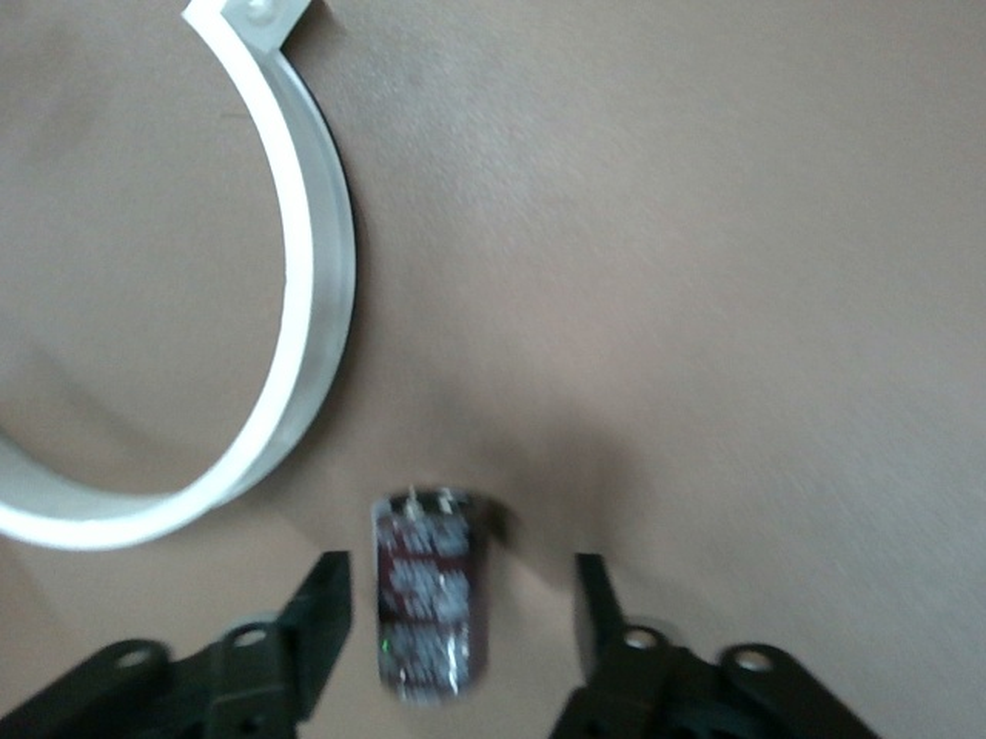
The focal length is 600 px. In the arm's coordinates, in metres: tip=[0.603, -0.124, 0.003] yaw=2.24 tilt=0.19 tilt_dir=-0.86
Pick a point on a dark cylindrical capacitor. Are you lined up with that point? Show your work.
Dark cylindrical capacitor: at (433, 538)
Where the gripper would land: (460, 601)
Error right in the image ≈ 0.000 m
Error up in the image ≈ 0.026 m
Image right, in the arm's axes = (cos(yaw), sin(yaw)) = (cos(2.24), sin(2.24)) = (-0.620, 0.784)
Image up, in the arm's axes = (-sin(yaw), cos(yaw)) = (-0.784, -0.620)
Move = error right × image right + error up × image up = 0.000 × (-0.620, 0.784) + 0.026 × (-0.784, -0.620) = (-0.020, -0.016) m
Target = tip + move = (0.603, -0.124) + (-0.020, -0.016) = (0.583, -0.140) m
Distance to move = √((-0.020)² + (-0.016)²) = 0.026 m
Lined up (within 0.02 m)? 0.026 ≥ 0.02, so no
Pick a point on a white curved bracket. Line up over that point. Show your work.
White curved bracket: at (46, 508)
Where the gripper would land: (460, 601)
Error right in the image ≈ -0.125 m
Error up in the image ≈ 0.022 m
Image right, in the arm's axes = (cos(yaw), sin(yaw)) = (cos(2.24), sin(2.24)) = (-0.620, 0.784)
Image up, in the arm's axes = (-sin(yaw), cos(yaw)) = (-0.784, -0.620)
Move = error right × image right + error up × image up = -0.125 × (-0.620, 0.784) + 0.022 × (-0.784, -0.620) = (0.060, -0.112) m
Target = tip + move = (0.603, -0.124) + (0.060, -0.112) = (0.663, -0.236) m
Distance to move = √(0.060² + (-0.112)²) = 0.127 m
Lined up already (within 0.02 m)? 0.127 ≥ 0.02, so no
